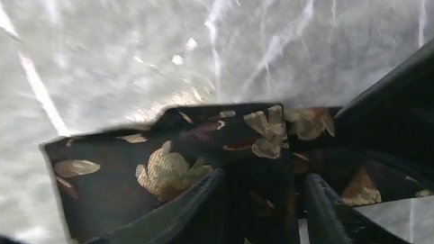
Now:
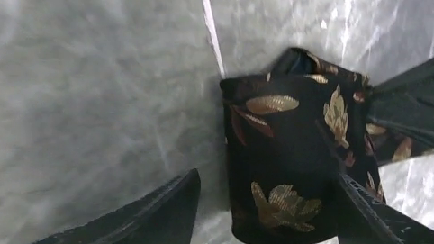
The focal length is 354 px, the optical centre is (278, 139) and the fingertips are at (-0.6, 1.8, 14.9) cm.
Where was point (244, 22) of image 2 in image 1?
[75, 86]
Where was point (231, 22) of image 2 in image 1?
[60, 90]
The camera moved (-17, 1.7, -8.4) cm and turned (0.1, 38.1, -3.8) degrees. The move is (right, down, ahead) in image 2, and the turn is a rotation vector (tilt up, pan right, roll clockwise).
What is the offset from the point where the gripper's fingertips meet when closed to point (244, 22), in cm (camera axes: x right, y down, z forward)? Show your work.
In image 1: (75, 86)
Lens distortion: small
Corrected for the turn = (75, 86) rotated by (-0.1, -38.1, 3.8) degrees = (-579, -27)
Disparity in x = -579 - 244 = -823 px
Pixels from centre = -579 - 278 = -857 px
Depth = (focal length * move right - pixels from centre * move ahead) / disparity = (354 * (-17) - (-857) * (-8.4)) / (-823) = (-6018 - 7198.8) / (-823) = -13216.8 / (-823) = 16.1 cm
Right of the camera = (x - centre x) * depth / focal length = (244 - 278) * 16.1 / 354 = -1.5 cm
Down from the camera = (y - centre y) * depth / focal length = (22 - 139) * 16.1 / 354 = -5.3 cm
From the fingertips = (right, down, depth) - fingertips = (-1.5, -5.3, 16.1) - (-0.6, 1.8, 14.9) = (-0.9, -7.1, 1.2) cm
Is that point where the fingertips would close? no
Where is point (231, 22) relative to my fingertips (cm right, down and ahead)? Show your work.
In image 1: (60, 90)
Lens distortion: small
Corrected for the turn = (60, 90) rotated by (-0.1, -38.1, 3.8) degrees = (-663, -30)
Disparity in x = -663 - 231 = -894 px
Pixels from centre = -663 - 278 = -941 px
Depth = (focal length * move right - pixels from centre * move ahead) / disparity = (354 * (-17) - (-941) * (-8.4)) / (-894) = (-6018 - 7904.4) / (-894) = -13922.4 / (-894) = 15.6 cm
Right of the camera = (x - centre x) * depth / focal length = (231 - 278) * 15.6 / 354 = -2.1 cm
Down from the camera = (y - centre y) * depth / focal length = (22 - 139) * 15.6 / 354 = -5.2 cm
From the fingertips = (right, down, depth) - fingertips = (-2.1, -5.2, 15.6) - (-0.6, 1.8, 14.9) = (-1.5, -7.0, 0.7) cm
Is that point where the fingertips would close? no
